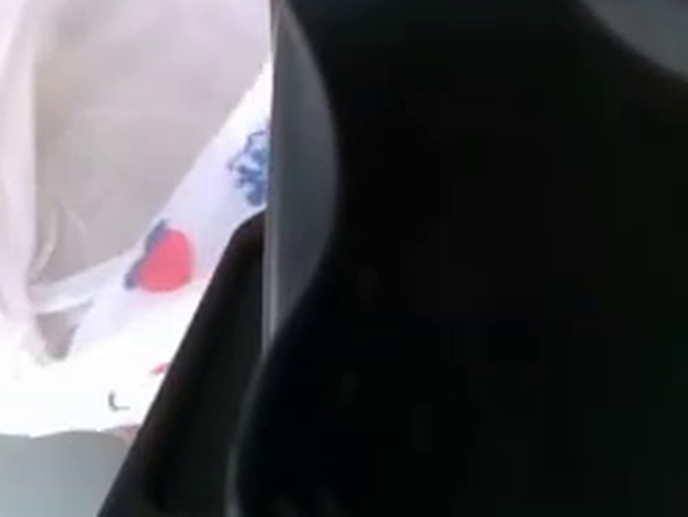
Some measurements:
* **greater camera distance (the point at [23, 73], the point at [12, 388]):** the point at [23, 73]
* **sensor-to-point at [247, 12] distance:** 0.393 metres
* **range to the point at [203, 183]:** 0.375 metres
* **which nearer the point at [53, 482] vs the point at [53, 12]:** the point at [53, 12]
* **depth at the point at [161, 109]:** 0.392 metres
